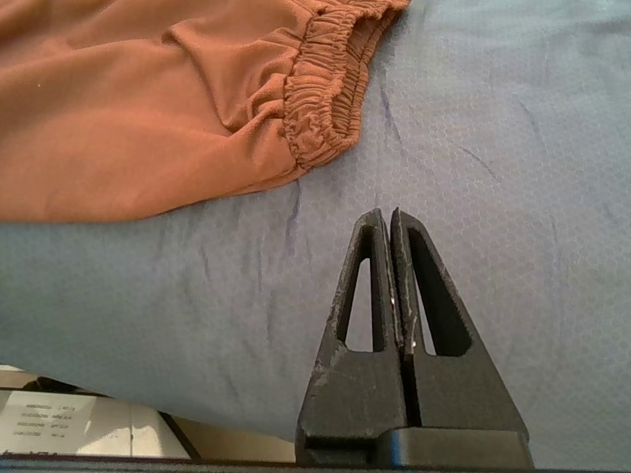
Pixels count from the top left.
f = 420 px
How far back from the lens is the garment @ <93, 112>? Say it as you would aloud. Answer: Thirteen inches.
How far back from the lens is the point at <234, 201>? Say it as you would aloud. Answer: Eleven inches.
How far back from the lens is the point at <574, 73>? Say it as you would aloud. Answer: Twelve inches.
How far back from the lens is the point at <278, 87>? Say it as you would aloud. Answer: Eleven inches.
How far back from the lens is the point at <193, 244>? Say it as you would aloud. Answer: Eleven inches.
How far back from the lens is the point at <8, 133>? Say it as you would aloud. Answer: Twelve inches.
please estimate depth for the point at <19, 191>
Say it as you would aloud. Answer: Twelve inches.
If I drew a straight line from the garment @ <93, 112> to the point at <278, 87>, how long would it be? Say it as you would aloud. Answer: Six inches.
